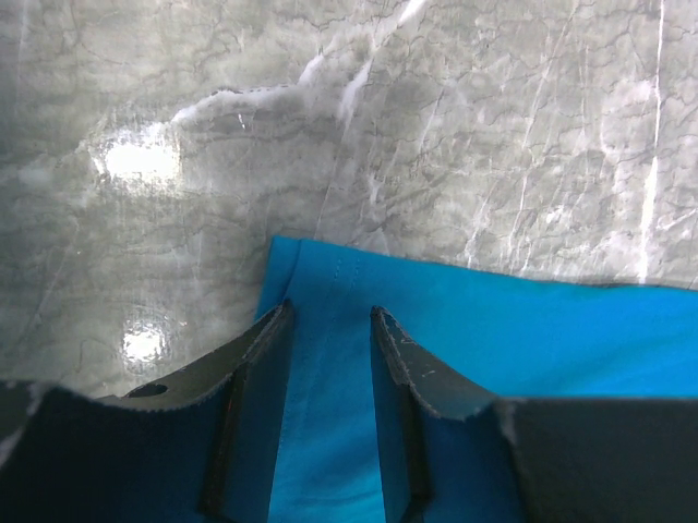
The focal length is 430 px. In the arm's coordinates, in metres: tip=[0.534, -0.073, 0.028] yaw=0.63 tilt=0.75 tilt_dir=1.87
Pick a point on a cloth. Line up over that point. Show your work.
Cloth: pixel (521, 337)
Going straight down, the gripper lands at: (325, 308)
Gap right in the picture: about 0.084 m
Gap up in the picture: about -0.018 m
Picture right, in the arm's axes = (cos(yaw), sin(yaw)) = (cos(0.63), sin(0.63)) = (0.808, 0.589)
Picture up, in the arm's axes = (-sin(yaw), cos(yaw)) = (-0.589, 0.808)
Move = gap right * picture right + gap up * picture up = 0.084 * (0.808, 0.589) + (-0.018) * (-0.589, 0.808) = (0.078, 0.035) m
Target = tip + move = (0.534, -0.073) + (0.078, 0.035) = (0.612, -0.038) m
Distance to move = sqrt(0.078^2 + 0.035^2) = 0.085 m
Lined up to begin with (within 0.02 m)? 0.085 >= 0.02, so no
